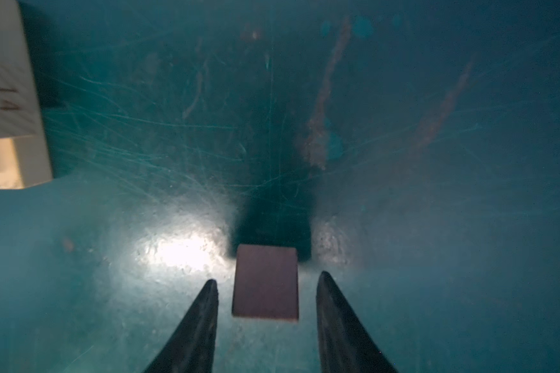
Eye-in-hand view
Straight-line range from the fingertips to the dark reddish-brown cube: 1.1 centimetres.
